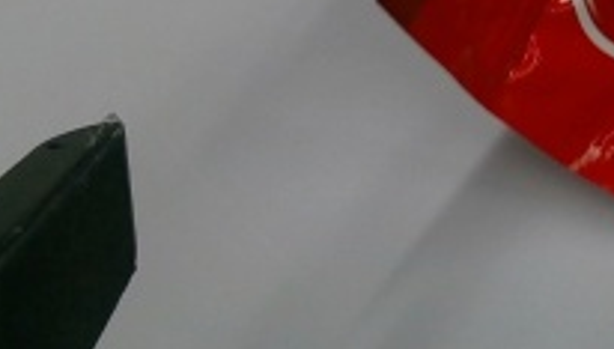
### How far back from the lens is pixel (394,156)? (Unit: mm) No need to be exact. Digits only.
215

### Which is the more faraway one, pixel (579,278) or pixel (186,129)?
pixel (186,129)

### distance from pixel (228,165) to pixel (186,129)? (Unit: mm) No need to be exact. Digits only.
24

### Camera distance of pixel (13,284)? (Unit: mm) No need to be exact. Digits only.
69

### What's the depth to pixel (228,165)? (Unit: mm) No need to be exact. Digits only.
225

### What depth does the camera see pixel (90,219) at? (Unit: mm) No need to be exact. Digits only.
87

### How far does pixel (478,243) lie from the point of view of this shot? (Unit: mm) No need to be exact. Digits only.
196

